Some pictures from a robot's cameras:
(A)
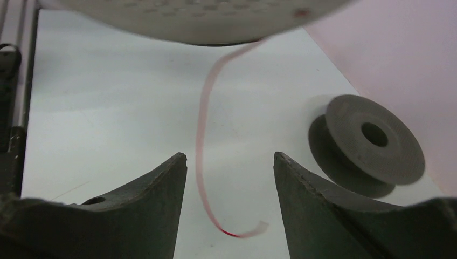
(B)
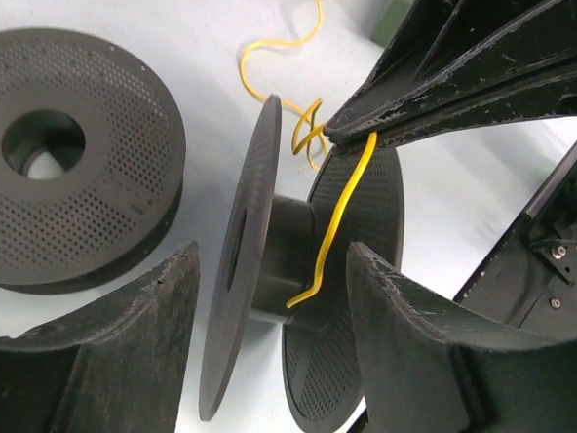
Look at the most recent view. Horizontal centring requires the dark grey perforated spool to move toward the right.
